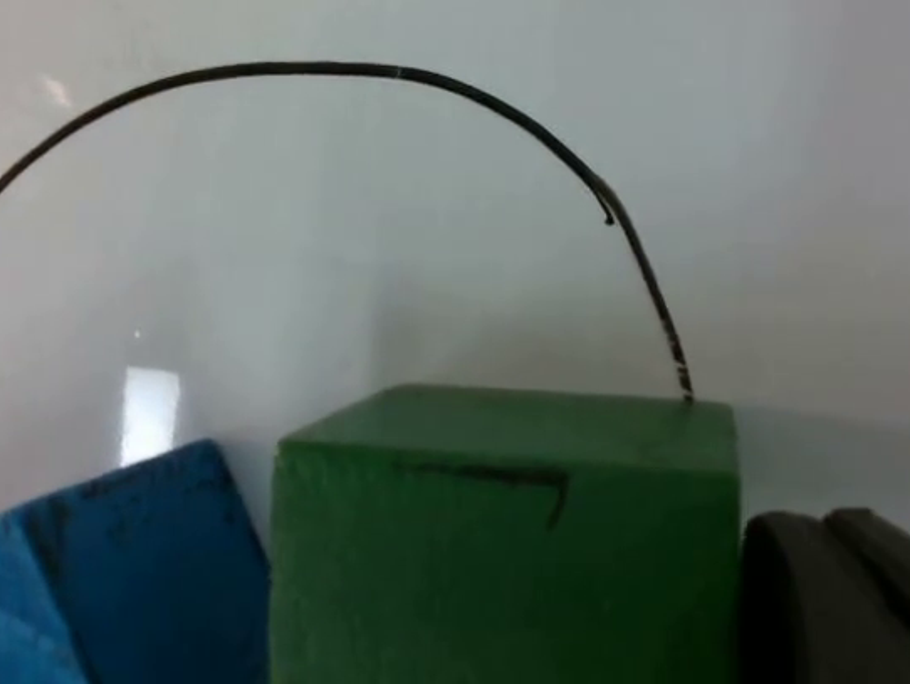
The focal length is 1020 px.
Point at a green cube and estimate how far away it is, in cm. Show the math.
Location: (482, 536)
Edge pixels: (272, 535), (737, 535)
Size in pixels = 737 − 272 = 465 px
Actual size ≈ 4.9 cm
Distance from the camera = focal length × actual size / size in pixels = 1020 × 4.9 / 465 = 10.7 cm
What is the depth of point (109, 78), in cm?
17.9
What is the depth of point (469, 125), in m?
0.161
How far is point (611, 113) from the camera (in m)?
0.154
